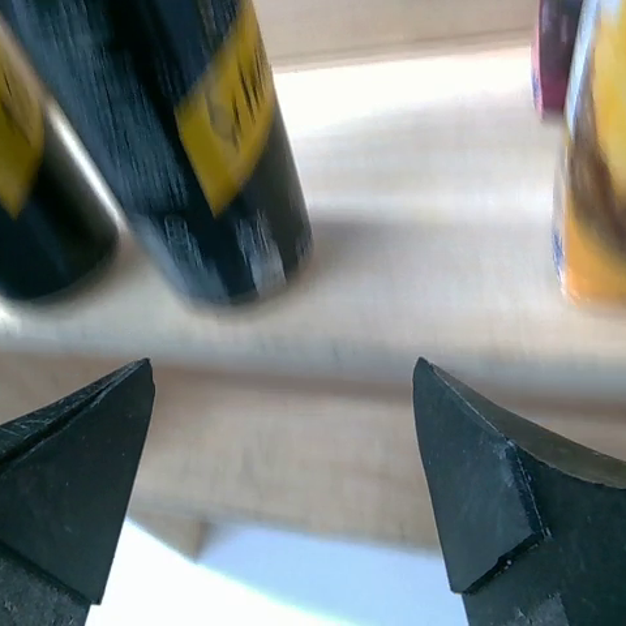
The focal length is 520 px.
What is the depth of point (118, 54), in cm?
10.6
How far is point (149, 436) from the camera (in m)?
0.40
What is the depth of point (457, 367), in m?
0.15
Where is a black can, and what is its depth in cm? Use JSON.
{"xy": [162, 84], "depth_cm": 11.2}
